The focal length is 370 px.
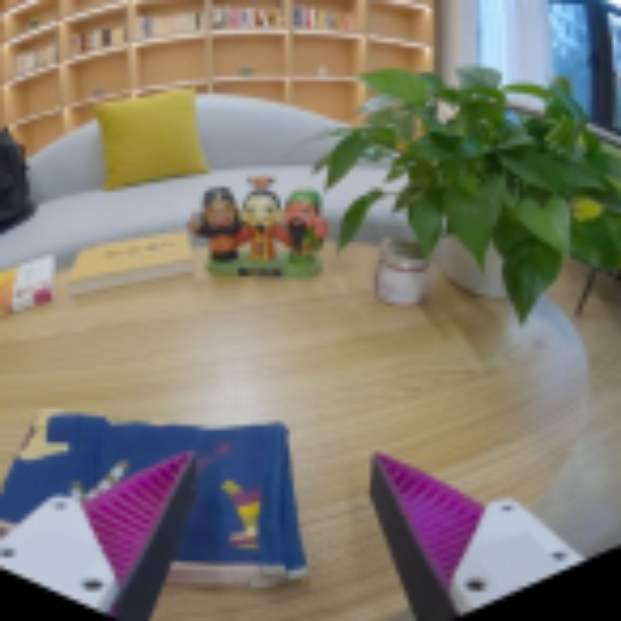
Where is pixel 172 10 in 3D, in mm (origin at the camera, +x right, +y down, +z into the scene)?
(-978, -2264, 1928)

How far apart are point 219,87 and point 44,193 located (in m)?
1.76

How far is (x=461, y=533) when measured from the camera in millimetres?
90

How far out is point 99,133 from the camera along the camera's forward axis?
1.16m

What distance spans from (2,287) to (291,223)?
50.9 cm

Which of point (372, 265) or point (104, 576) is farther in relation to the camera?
point (372, 265)

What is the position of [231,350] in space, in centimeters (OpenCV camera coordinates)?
(-8.7, 4.5, 40.8)

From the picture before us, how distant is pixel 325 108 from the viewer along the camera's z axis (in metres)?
2.71

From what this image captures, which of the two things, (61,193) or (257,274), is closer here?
(257,274)

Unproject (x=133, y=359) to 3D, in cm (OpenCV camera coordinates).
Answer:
(-19.8, 5.5, 38.4)

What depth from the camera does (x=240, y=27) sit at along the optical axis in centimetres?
214.8

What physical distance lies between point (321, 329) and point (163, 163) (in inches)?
43.54

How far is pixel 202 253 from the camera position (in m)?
0.61

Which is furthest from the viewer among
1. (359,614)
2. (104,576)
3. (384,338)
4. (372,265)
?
(372,265)

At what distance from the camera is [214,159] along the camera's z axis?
53.53 inches

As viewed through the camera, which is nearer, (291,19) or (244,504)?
(244,504)

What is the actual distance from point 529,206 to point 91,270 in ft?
1.92

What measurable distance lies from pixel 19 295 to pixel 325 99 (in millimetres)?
2838

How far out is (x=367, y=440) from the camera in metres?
0.32

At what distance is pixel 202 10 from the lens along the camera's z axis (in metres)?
2.00

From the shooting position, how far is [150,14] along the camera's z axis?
1.89m

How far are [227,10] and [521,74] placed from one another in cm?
222.0

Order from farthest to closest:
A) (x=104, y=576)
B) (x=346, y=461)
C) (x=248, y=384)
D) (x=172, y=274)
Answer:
(x=172, y=274)
(x=248, y=384)
(x=346, y=461)
(x=104, y=576)
